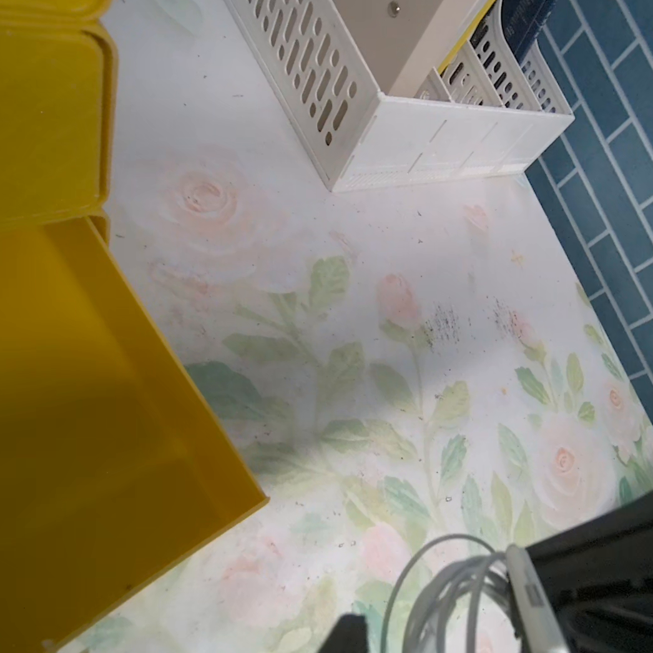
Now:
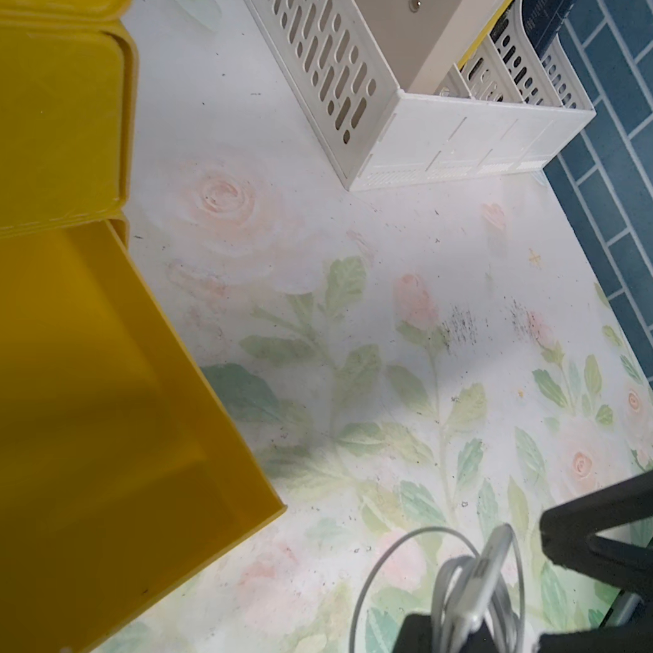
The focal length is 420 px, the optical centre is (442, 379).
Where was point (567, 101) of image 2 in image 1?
[546, 105]
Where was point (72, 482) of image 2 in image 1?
[53, 478]
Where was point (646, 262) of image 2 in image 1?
[625, 263]
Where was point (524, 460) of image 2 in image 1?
[507, 456]
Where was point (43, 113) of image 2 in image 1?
[24, 110]
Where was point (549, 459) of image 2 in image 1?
[531, 455]
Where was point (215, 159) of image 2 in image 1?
[196, 160]
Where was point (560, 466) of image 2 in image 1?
[542, 461]
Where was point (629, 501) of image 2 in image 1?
moved
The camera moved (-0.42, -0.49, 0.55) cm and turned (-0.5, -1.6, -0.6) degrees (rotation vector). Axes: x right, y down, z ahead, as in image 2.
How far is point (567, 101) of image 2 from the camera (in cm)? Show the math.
In image 1: (546, 105)
Lens distortion: small, but non-square pixels can throw off triangulation
Estimated depth ≈ 50.3 cm
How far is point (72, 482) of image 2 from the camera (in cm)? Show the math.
In image 1: (53, 478)
Lens distortion: small, but non-square pixels can throw off triangulation
Estimated depth ≈ 18.8 cm
